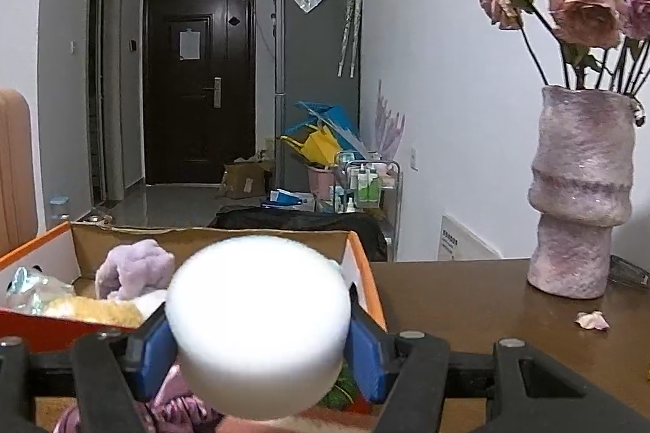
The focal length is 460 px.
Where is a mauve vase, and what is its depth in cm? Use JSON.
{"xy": [582, 166], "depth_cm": 41.0}
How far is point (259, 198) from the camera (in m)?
4.187
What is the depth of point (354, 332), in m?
0.121
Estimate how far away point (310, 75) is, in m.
2.936
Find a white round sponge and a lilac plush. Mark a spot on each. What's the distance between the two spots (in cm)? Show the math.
White round sponge: pixel (258, 309), depth ≈ 12.2 cm
Lilac plush: pixel (141, 267), depth ≈ 38.2 cm
Offset in the image plane ≈ 10.5 cm
Depth offset = 38.2 − 12.2 = 26.0 cm
Total distance = √(offset in the image plane² + depth offset²) = √(10.5² + 26.0²) = 28.0 cm
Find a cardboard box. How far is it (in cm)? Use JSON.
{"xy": [69, 250], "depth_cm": 50.6}
